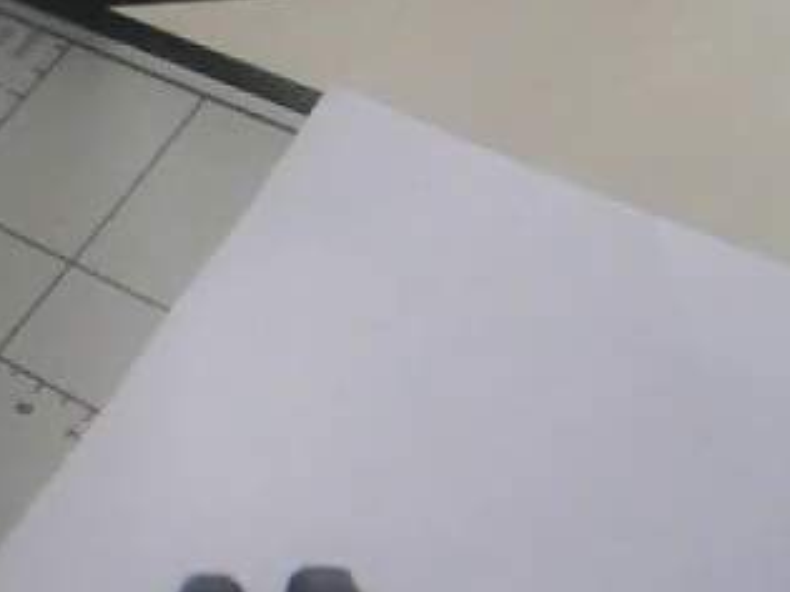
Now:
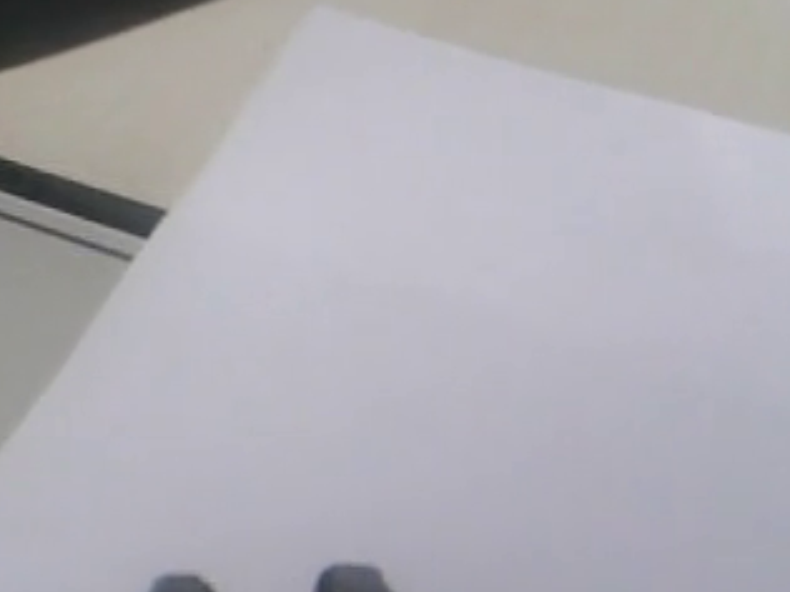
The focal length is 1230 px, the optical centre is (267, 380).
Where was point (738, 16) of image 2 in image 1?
out of view
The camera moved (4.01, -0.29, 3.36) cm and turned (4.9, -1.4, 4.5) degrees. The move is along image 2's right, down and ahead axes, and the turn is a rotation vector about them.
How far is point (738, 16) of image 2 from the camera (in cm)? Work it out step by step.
Match in image 1: out of view, so can't triangulate
Depth by eye ≈ 23.2 cm
